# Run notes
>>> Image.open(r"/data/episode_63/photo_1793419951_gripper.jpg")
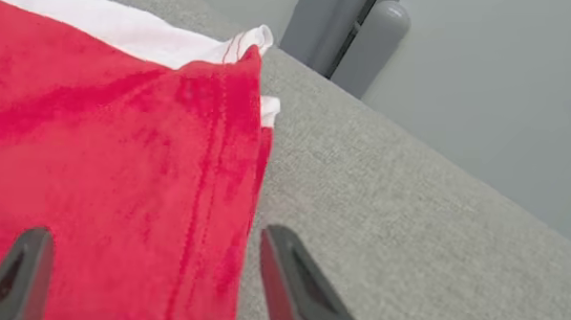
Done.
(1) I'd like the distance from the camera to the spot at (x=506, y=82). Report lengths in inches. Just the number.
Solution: 20.0
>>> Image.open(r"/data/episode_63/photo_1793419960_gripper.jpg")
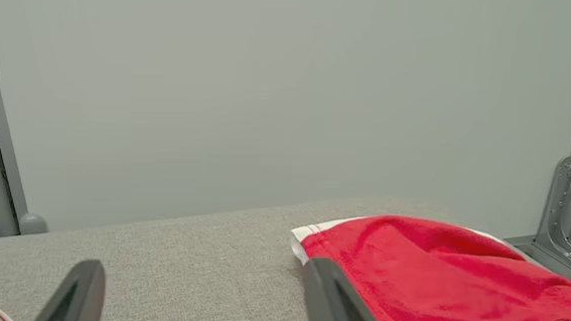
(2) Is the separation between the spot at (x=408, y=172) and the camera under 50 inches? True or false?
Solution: True.
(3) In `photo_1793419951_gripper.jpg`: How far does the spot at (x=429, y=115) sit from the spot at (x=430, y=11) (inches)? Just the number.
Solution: 4.3
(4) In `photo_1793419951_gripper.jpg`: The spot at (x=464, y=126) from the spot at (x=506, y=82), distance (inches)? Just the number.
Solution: 2.3
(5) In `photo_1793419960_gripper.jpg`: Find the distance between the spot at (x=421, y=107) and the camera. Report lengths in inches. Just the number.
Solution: 33.6
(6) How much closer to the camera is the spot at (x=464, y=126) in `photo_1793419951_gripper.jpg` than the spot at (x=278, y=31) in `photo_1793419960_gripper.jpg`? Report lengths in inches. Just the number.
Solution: 7.2
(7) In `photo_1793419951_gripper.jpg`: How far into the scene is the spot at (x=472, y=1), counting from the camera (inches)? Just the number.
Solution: 18.6
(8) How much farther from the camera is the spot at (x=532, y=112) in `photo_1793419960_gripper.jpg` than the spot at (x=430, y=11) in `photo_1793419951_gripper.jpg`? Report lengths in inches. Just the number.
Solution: 17.7
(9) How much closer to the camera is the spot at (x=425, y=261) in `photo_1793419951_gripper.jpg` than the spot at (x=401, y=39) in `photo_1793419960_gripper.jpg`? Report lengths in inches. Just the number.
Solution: 21.8
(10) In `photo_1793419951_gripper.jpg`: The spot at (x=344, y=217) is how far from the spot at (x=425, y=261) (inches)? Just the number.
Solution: 1.6
